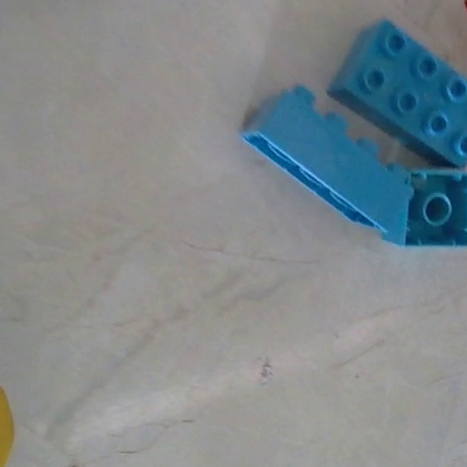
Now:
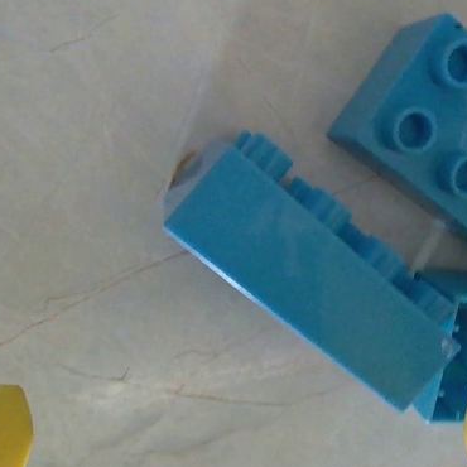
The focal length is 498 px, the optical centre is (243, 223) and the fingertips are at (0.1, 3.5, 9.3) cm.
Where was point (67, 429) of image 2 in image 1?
[188, 284]
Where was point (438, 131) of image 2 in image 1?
[387, 79]
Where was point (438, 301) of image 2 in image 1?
[399, 168]
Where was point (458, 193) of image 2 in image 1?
[403, 112]
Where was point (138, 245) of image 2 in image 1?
[225, 162]
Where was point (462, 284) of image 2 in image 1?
[413, 167]
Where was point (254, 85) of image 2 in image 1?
[284, 67]
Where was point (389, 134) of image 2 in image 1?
[363, 82]
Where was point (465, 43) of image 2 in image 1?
[396, 33]
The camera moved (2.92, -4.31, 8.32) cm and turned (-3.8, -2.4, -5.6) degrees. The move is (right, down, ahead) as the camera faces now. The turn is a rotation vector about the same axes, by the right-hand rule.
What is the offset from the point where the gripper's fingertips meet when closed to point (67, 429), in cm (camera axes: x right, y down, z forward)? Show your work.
Same point in image 1: (188, 284)
Lens distortion: small
Corrected for the turn = (188, 284) rotated by (3.8, 2.4, 5.6) degrees = (205, 246)
Parallax in y = 246 - 429 = -183 px
Pixels from centre = 246 - 223 = 23 px
Depth = (focal length * move down - pixels from centre * move ahead) / parallax = (498 * (-4.31) - 23 * 8.32) / (-183) = (-2146.38 - 191.36) / (-183) = -2337.74 / (-183) = 12.8 cm
Right of the camera = (x - centre x) * depth / focal length = (67 - 243) * 12.8 / 498 = -4.5 cm
Down from the camera = (y - centre y) * depth / focal length = (429 - 223) * 12.8 / 498 = 5.3 cm
From the fingertips = (right, down, depth) - fingertips = (-4.5, 5.3, 12.8) - (0.1, 3.5, 9.3) = (-4.6, 1.8, 3.5) cm
Between the fingers? no
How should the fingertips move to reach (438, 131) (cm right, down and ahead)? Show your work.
Same point in image 1: (387, 79)
Lens distortion: small
Corrected for the turn = (387, 79) rotated by (3.8, 2.4, 5.6) degrees = (429, 57)
Parallax in y = 57 - 131 = -74 px
Pixels from centre = 57 - 223 = -166 px
Depth = (focal length * move down - pixels from centre * move ahead) / parallax = (498 * (-4.31) - (-166) * 8.32) / (-74) = (-2146.38 - (-1381.12)) / (-74) = -765.26 / (-74) = 10.3 cm
Right of the camera = (x - centre x) * depth / focal length = (438 - 243) * 10.3 / 498 = 4.0 cm
Down from the camera = (y - centre y) * depth / focal length = (131 - 223) * 10.3 / 498 = -1.9 cm
From the fingertips = (right, down, depth) - fingertips = (4.0, -1.9, 10.3) - (0.1, 3.5, 9.3) = (3.9, -5.4, 1.0) cm
Between the fingers? no
